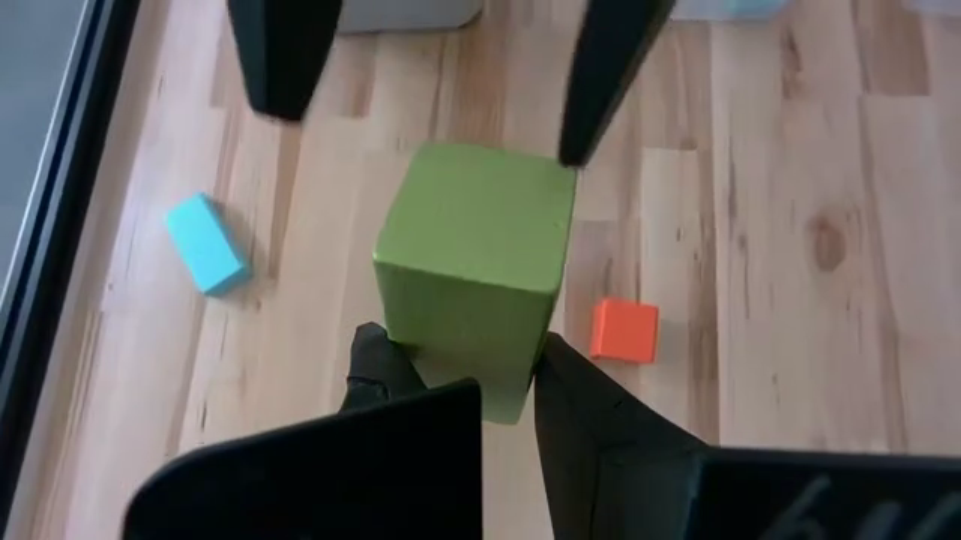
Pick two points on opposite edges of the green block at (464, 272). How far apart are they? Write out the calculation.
Actual size ~ 2.9 cm
Opposite edges: (378, 246), (554, 300)
Apparent size = sqrt((554 - 378)**2 + (300 - 246)**2) = 184 px
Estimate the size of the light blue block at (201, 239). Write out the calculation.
Actual size ~ 6.3 cm
Opposite edges: (181, 204), (231, 288)
Apparent size = sqrt((231 - 181)**2 + (288 - 204)**2) = 98 px
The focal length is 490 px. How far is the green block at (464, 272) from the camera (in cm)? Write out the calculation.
Depth = focal length * actual size / apparent size = 490 * 2.9 / 184 = 7.7 cm
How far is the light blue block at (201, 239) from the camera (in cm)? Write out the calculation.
Depth = focal length * actual size / apparent size = 490 * 6.3 / 98 = 31.5 cm
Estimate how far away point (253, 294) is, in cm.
29.8
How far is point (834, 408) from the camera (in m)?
0.258
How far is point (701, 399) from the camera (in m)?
0.265
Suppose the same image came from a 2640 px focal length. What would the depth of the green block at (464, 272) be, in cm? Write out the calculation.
Depth = focal length * actual size / apparent size = 2640 * 2.9 / 184 = 41.6 cm
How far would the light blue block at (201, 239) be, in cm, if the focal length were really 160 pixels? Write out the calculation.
Depth = focal length * actual size / apparent size = 160 * 6.3 / 98 = 10.3 cm
